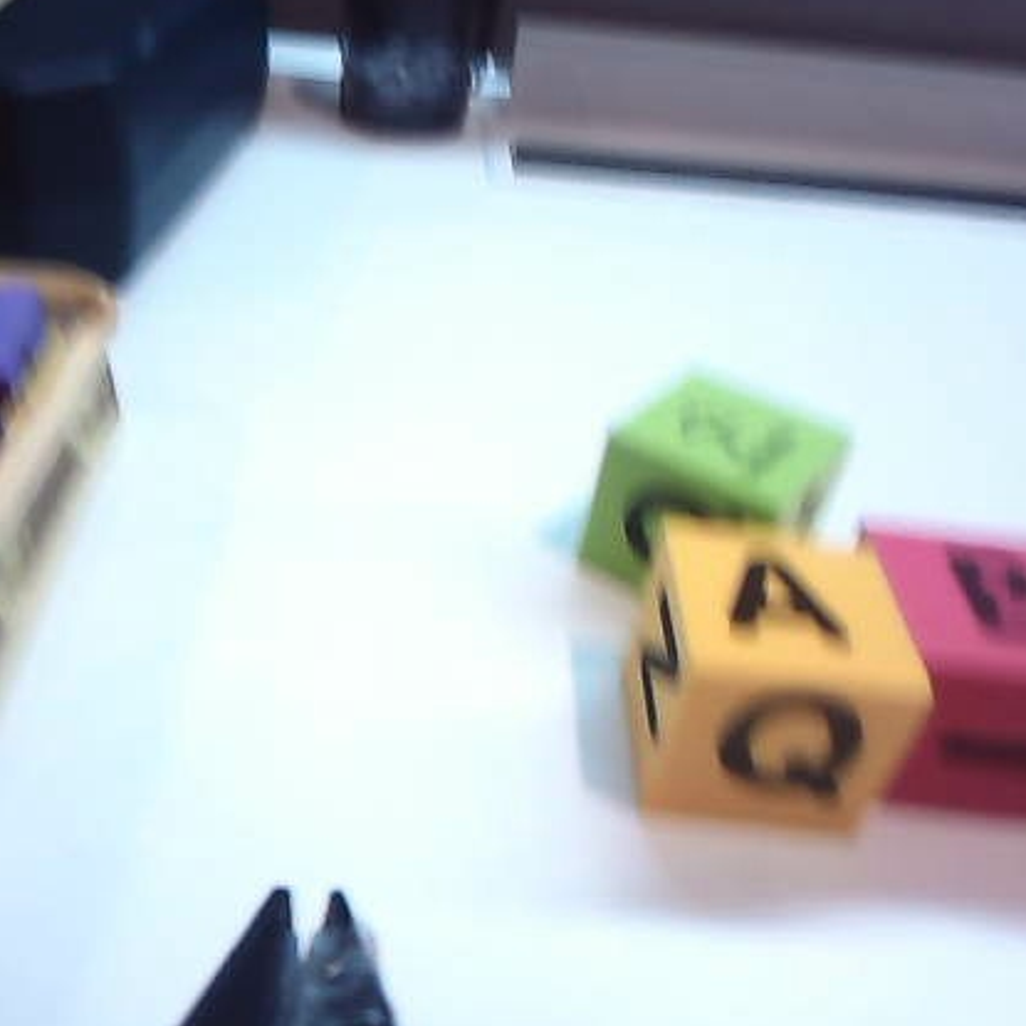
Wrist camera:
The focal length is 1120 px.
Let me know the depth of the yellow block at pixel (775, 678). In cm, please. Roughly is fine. 23
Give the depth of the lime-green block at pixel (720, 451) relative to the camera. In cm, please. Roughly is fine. 30
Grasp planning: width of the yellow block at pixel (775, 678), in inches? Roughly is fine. 3
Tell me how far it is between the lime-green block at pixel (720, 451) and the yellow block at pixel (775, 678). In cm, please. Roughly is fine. 9
